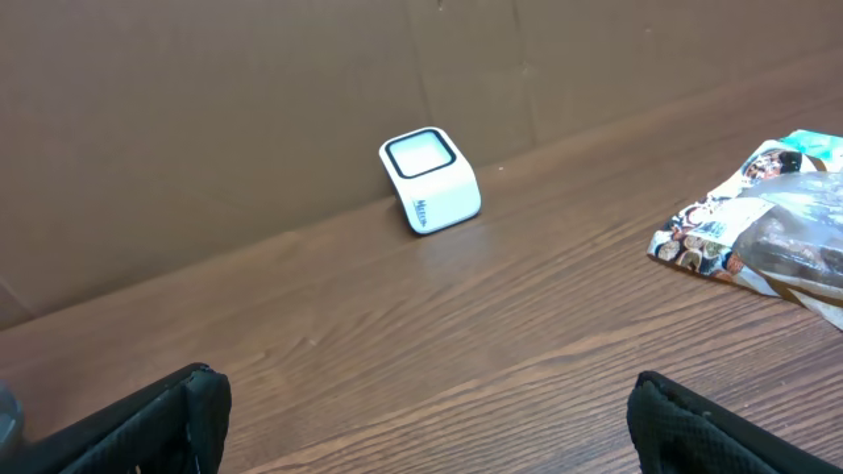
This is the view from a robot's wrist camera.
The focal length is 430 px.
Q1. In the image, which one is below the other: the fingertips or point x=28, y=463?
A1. Point x=28, y=463 appears below the fingertips in the image.

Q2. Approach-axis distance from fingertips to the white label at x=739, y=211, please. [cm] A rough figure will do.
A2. 23 centimetres.

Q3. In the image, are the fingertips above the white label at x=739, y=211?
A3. No.

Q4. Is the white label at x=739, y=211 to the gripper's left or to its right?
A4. Should be right.

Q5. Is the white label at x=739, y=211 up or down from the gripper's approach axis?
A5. Move down.

